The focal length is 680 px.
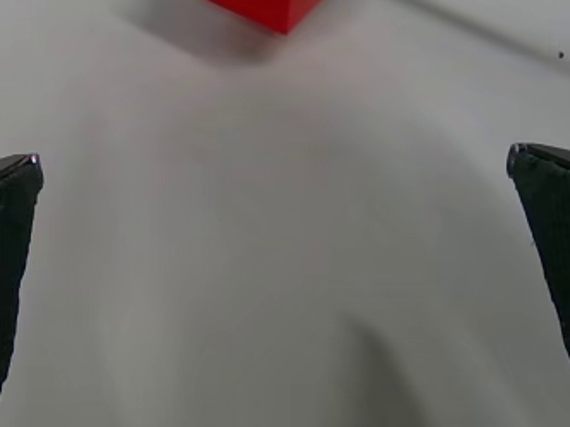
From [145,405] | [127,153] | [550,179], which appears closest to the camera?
[550,179]

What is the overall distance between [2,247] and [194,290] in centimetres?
5.8

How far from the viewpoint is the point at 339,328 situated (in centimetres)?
13.7

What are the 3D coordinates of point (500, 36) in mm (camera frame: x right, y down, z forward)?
(63, -52, 202)

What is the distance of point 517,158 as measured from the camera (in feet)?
0.34

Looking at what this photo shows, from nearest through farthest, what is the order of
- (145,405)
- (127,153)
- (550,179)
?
(550,179)
(145,405)
(127,153)

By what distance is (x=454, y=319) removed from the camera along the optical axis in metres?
0.14

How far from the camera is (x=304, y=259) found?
14.5 cm

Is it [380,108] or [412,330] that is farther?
[380,108]

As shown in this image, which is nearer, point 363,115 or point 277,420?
point 277,420

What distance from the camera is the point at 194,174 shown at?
15.7cm

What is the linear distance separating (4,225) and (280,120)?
98mm

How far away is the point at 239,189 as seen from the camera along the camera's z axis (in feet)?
0.51

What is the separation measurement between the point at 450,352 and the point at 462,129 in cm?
6.4

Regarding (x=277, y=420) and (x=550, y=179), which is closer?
(x=550, y=179)

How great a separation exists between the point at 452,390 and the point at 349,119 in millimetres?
72

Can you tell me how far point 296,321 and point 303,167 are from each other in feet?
0.14

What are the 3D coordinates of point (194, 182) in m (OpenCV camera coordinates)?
(-0.021, -0.007, 0.155)

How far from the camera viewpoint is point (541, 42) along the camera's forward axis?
0.663ft

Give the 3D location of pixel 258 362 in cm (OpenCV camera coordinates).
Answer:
(-0.5, 2.8, 13.0)

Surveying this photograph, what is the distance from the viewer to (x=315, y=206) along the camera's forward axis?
0.15 metres

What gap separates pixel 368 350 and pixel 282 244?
0.093 feet

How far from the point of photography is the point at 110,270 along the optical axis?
13.7 cm
